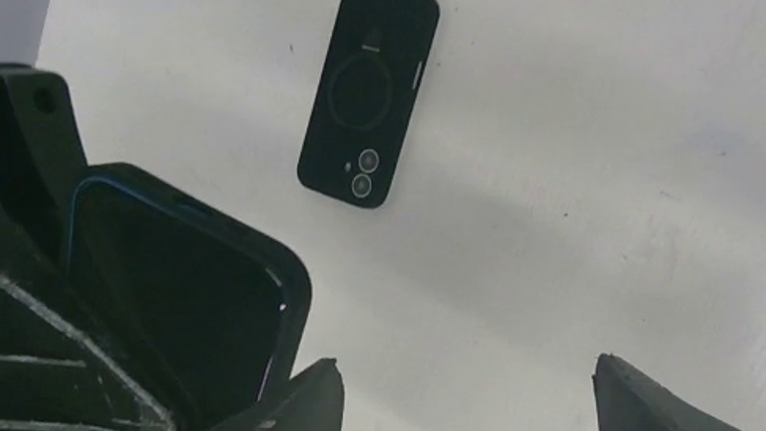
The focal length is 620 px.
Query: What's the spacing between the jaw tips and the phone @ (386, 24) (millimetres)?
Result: 337 mm
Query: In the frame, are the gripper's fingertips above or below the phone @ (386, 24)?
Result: below
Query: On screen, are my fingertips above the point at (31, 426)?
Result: yes
